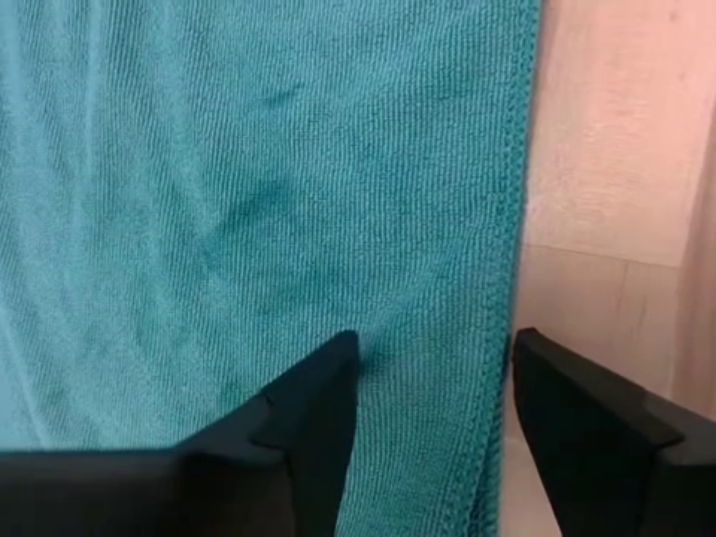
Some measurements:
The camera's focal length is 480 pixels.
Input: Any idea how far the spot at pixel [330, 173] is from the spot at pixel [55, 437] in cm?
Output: 13.2
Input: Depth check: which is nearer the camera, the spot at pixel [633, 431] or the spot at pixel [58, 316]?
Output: spot at pixel [633, 431]
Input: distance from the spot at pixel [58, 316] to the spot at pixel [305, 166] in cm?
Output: 10.3
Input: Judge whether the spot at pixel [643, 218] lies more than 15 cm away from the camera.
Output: no
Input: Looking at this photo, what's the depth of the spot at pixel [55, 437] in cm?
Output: 16.9
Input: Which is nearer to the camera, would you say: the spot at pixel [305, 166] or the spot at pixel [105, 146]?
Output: spot at pixel [305, 166]
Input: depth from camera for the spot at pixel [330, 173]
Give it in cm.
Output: 12.5
